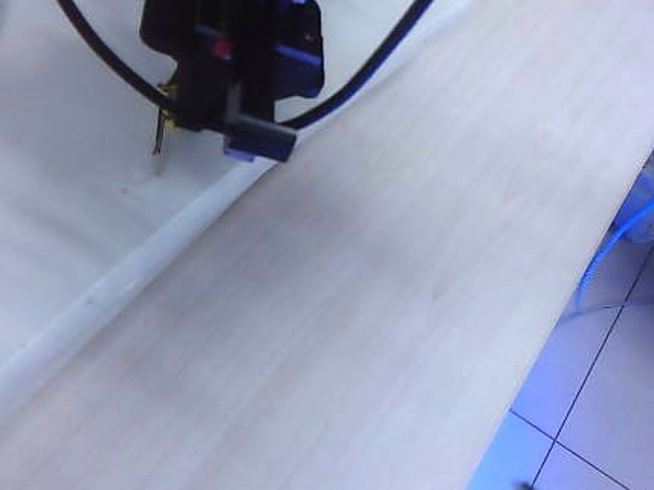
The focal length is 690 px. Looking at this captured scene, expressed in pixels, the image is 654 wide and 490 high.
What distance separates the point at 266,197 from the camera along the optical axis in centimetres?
36.1

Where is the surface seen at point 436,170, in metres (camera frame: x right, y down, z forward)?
(0.061, -0.042, 0.381)

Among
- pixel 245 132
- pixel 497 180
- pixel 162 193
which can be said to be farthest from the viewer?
pixel 497 180

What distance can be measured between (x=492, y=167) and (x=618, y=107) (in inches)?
4.12

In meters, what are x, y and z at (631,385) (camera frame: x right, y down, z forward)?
(0.517, 0.240, 1.139)

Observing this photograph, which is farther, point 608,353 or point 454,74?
point 608,353

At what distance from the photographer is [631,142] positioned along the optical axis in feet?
1.333

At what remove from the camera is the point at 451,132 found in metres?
0.396

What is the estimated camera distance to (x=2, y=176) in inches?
11.28

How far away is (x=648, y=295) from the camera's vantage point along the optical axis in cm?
123.5

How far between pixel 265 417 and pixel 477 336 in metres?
0.107

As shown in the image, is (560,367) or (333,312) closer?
(333,312)

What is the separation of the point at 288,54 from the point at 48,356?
138 mm

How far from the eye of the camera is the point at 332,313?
1.086ft

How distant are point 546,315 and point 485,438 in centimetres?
7.3

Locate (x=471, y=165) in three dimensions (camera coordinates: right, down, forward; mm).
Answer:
(81, -45, 384)

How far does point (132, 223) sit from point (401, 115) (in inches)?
7.10

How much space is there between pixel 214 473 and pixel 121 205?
0.114 meters

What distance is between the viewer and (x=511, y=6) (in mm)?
458

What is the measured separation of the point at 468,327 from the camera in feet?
1.092

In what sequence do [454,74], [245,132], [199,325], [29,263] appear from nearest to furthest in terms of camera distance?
[245,132] < [29,263] < [199,325] < [454,74]

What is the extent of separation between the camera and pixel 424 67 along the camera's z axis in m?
0.420

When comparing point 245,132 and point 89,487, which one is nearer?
point 245,132
